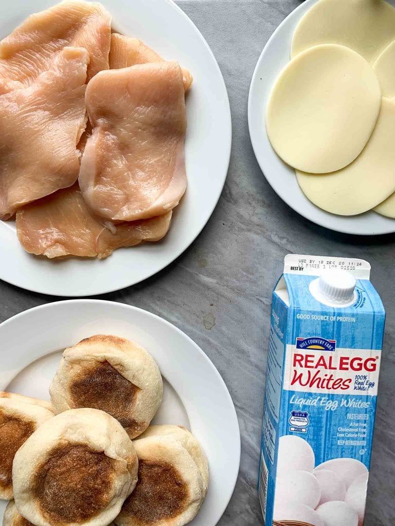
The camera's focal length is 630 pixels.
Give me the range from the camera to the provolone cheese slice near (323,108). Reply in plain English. Relative to the camera, the provolone cheese slice near (323,108) sits at a depth of 52.5 cm.
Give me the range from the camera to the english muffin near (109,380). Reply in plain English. Relative to the camera, the english muffin near (109,380) sits at a depth of 51.8 cm.
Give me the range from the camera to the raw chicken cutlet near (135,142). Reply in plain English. Relative to the camera, the raw chicken cutlet near (135,142) sits at a depth of 52.9 cm.
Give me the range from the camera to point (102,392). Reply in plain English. Relative to the camera, point (102,392) sits at a depth of 51.9 cm.
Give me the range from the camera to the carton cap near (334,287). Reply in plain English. Relative to the camera, the carton cap near (334,287) sits at a depth of 46.7 cm.
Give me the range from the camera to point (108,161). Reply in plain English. Relative to the camera, point (108,161) sits at a depth of 52.4 cm.
